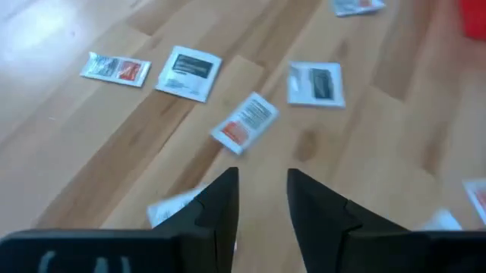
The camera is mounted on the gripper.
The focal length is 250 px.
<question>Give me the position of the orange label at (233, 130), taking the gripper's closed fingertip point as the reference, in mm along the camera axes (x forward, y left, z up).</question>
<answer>(121, 21, 27)</answer>
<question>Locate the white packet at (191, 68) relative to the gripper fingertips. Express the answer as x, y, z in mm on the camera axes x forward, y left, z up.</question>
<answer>(145, 65, 91)</answer>
